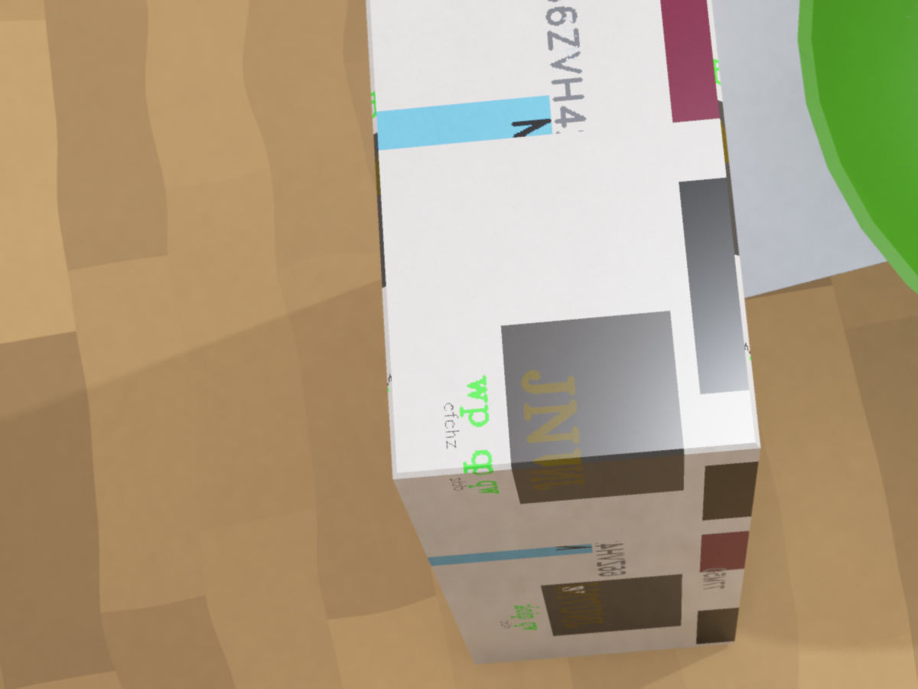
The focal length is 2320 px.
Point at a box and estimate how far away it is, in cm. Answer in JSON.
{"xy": [564, 319], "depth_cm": 37.5}
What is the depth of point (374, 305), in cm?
55.3
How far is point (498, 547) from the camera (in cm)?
41.9
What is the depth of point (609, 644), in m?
0.511
